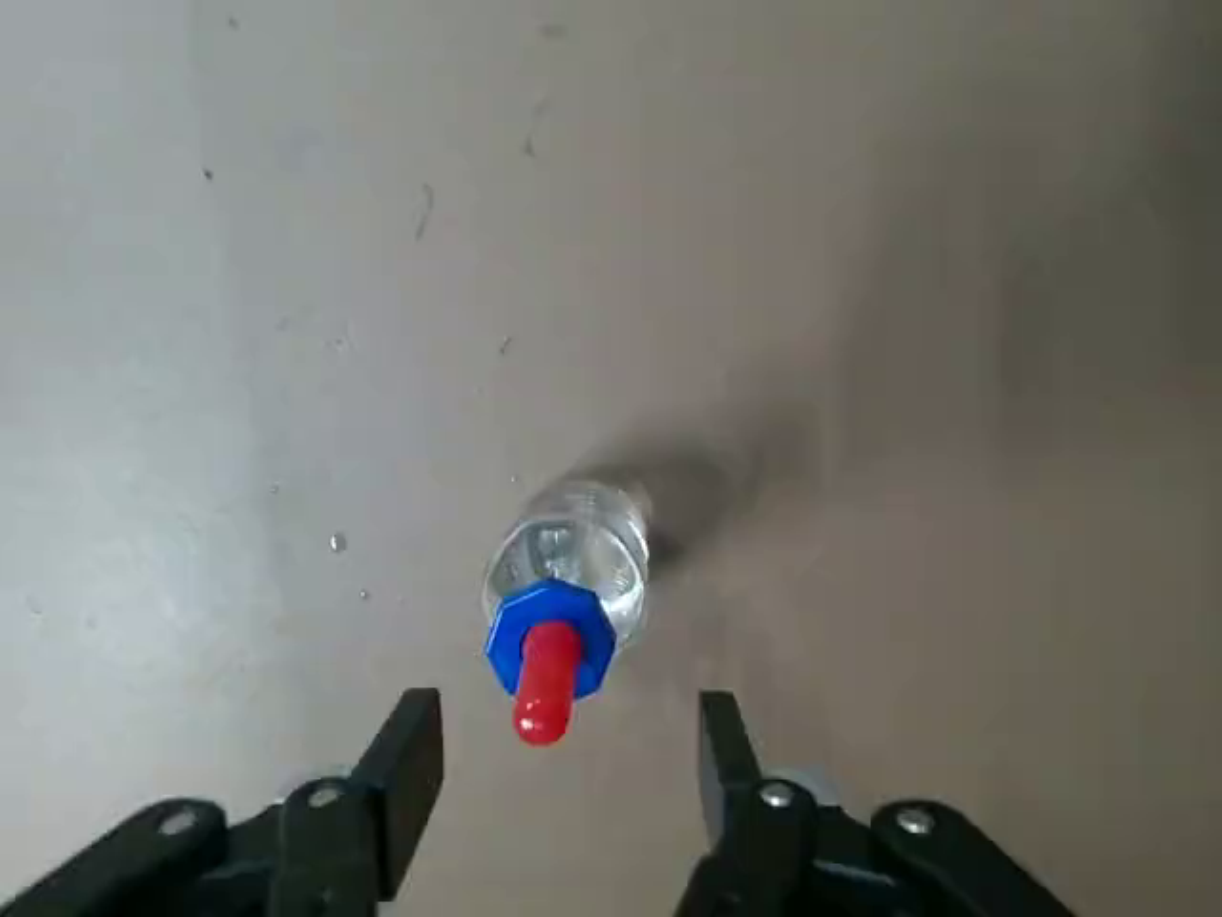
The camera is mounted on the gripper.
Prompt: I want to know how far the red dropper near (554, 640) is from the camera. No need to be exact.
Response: ~8 inches.

